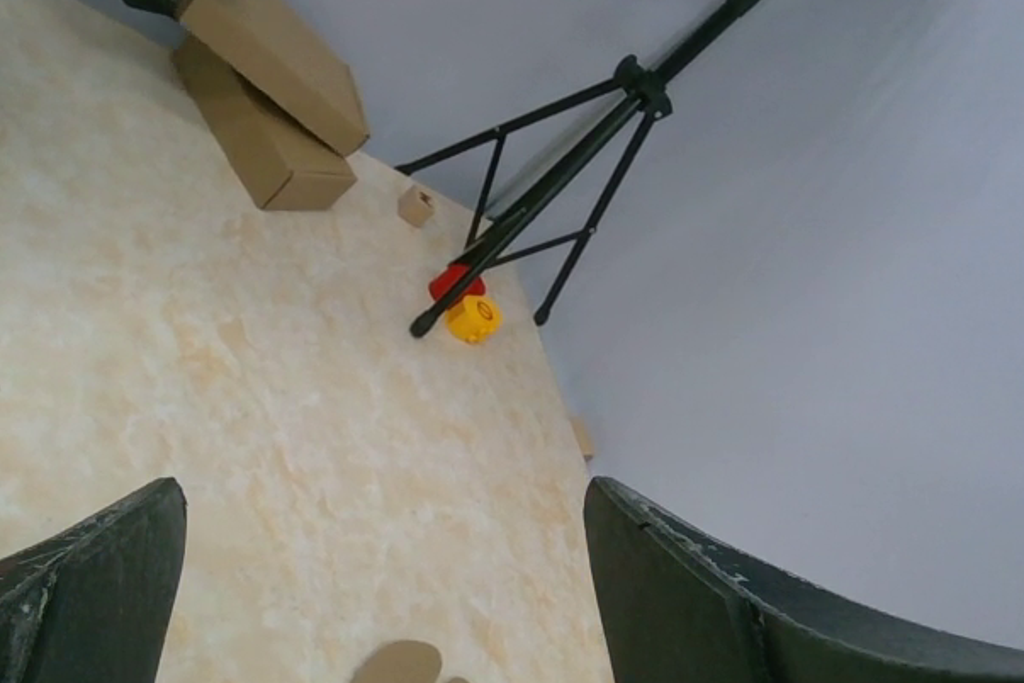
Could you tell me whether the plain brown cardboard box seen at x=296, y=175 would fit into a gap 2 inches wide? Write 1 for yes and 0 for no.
0
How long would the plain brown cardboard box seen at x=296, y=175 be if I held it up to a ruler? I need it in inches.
6.8 inches
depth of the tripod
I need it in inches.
26.9 inches
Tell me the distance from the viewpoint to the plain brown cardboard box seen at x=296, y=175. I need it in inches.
25.5 inches
